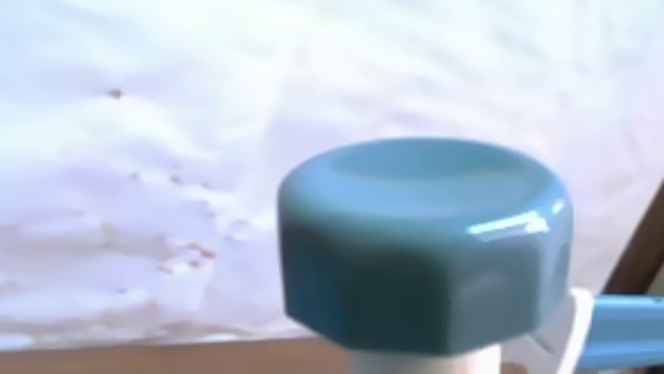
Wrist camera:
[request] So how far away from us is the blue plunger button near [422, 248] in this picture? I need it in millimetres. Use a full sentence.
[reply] Seen from the camera, the blue plunger button near [422, 248] lies at a depth of 59 mm.
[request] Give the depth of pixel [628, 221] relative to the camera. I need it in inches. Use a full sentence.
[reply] In camera coordinates, pixel [628, 221] has a depth of 46.7 in.
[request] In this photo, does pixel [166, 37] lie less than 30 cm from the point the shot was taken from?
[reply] no
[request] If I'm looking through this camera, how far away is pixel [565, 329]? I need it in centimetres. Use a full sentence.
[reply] The estimated depth of pixel [565, 329] from the camera is 57.5 cm.
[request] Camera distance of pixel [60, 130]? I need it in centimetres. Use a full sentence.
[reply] Pixel [60, 130] sits 58.6 cm from the camera.
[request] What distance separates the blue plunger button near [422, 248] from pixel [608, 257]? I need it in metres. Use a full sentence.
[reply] distance from the blue plunger button near [422, 248] to pixel [608, 257] is roughly 1.241 m
